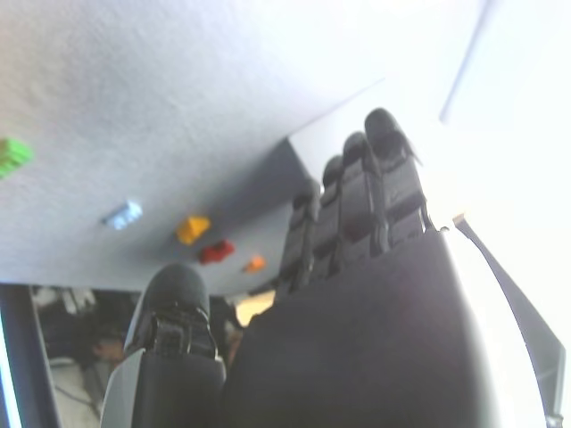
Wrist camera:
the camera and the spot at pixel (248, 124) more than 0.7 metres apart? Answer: No.
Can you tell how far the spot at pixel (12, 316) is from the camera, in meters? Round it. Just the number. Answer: 0.51
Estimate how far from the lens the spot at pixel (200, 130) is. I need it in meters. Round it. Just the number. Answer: 0.26
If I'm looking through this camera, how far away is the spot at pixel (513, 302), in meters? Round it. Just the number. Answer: 0.59
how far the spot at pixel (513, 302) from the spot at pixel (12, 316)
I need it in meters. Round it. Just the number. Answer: 0.95
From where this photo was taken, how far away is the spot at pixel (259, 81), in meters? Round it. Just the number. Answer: 0.25
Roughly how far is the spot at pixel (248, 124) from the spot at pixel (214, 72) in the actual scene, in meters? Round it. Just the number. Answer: 0.07
